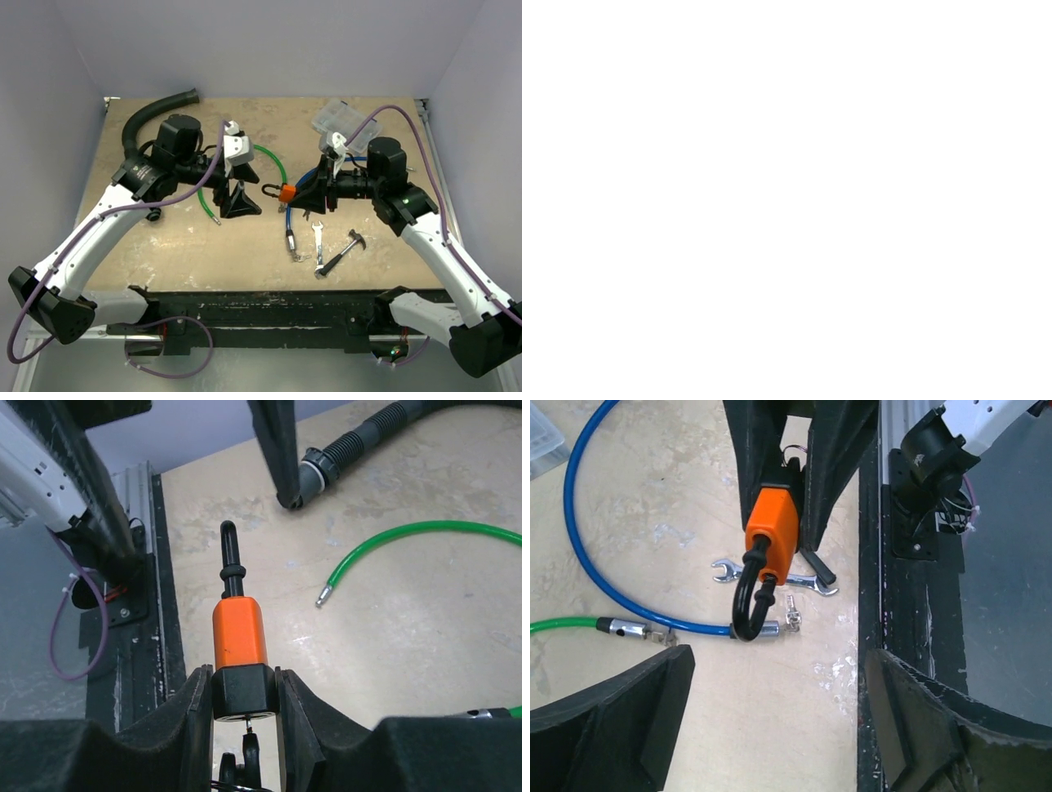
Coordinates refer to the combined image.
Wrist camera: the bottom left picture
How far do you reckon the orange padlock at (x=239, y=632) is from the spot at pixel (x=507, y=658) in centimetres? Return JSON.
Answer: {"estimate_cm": 39}
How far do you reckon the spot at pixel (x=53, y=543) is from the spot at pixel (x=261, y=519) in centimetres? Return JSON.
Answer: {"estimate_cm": 41}
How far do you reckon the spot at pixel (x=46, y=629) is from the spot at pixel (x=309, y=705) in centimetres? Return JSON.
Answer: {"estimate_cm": 59}
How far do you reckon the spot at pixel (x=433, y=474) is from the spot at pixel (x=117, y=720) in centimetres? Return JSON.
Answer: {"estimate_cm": 58}
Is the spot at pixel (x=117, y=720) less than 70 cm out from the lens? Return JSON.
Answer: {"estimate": true}
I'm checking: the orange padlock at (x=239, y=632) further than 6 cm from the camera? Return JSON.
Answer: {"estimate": true}
